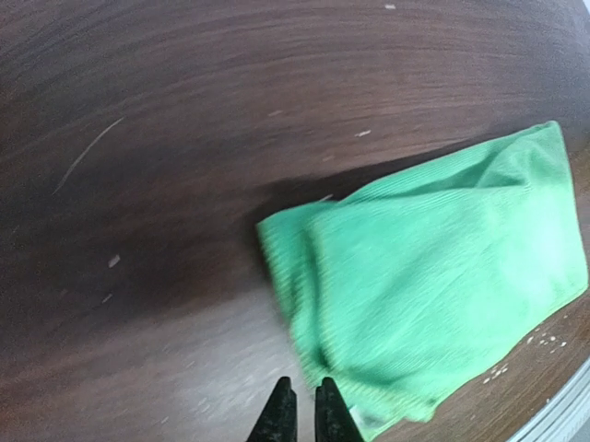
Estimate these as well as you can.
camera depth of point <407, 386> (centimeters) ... 17.3
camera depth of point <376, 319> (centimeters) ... 17.1
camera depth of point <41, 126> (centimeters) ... 13.1
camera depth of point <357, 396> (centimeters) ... 16.2
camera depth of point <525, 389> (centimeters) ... 22.4
